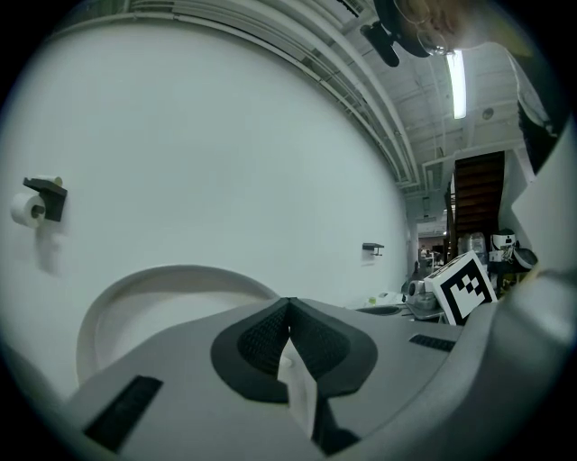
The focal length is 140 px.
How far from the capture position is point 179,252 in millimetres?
332

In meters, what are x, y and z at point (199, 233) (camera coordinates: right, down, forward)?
(-0.259, 0.007, 0.371)

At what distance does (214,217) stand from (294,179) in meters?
0.397

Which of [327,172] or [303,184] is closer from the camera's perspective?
[303,184]

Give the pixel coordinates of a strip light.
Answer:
(459, 82)

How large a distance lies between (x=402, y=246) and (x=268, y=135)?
294.4cm

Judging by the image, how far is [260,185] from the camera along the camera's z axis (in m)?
0.510

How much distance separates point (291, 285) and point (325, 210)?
1.427 feet

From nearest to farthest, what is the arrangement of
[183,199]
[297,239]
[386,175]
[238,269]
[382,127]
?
1. [183,199]
2. [238,269]
3. [297,239]
4. [382,127]
5. [386,175]

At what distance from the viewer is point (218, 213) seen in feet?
1.348

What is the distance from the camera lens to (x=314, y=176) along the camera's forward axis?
70.8 centimetres

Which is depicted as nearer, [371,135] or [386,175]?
[371,135]

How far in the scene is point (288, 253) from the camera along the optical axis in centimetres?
55.9

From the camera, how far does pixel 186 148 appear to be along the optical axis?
1.150 ft

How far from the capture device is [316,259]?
25.85 inches

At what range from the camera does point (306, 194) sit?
659 mm

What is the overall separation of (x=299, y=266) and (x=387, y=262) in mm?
1442

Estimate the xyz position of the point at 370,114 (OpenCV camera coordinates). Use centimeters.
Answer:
(100.4, -138.8, 116.8)
